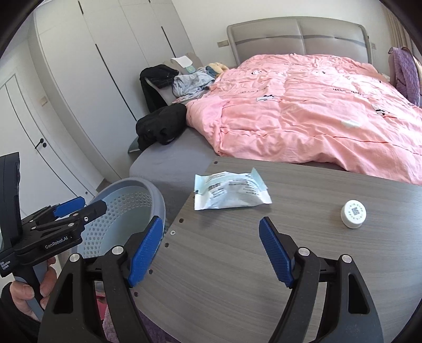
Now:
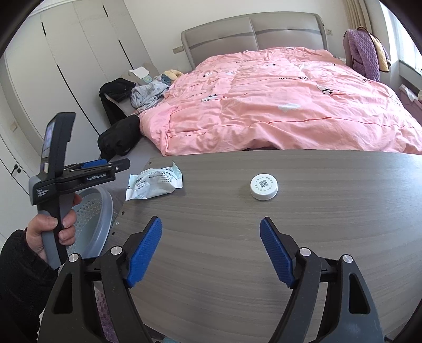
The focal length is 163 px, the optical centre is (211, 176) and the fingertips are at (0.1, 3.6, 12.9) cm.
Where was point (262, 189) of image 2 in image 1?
[355, 218]
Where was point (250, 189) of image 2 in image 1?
[343, 215]
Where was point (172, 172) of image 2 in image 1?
[255, 181]
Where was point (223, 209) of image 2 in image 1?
[315, 235]
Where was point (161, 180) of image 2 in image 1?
[243, 190]
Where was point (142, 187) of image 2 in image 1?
[218, 196]
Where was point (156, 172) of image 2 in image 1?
[239, 180]
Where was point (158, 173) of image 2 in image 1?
[241, 181]
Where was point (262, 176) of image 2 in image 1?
[354, 202]
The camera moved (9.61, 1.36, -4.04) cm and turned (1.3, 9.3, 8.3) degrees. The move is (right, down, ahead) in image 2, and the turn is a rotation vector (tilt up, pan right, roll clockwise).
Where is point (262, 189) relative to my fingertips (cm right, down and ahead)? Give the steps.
In image 1: (355, 218)
Lens distortion: too large to triangulate
Depth by eye: about 21.0 cm
Right of the camera: about 6.8 cm
Down from the camera: about 1.8 cm
From the fingertips = (right, down, depth) - fingertips = (6.8, 1.8, 21.0) - (0.1, 3.6, 12.9) = (6.7, -1.8, 8.1) cm
Would closing now pinch that exact spot? no
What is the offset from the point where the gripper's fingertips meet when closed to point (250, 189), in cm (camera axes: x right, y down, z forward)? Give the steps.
In image 1: (343, 215)
Lens distortion: too large to triangulate
Depth by eye: about 21.9 cm
Right of the camera: about 5.4 cm
Down from the camera: about 1.7 cm
From the fingertips = (right, down, depth) - fingertips = (5.4, 1.7, 21.9) - (0.1, 3.6, 12.9) = (5.3, -1.9, 9.0) cm
Would closing now pinch that exact spot? no
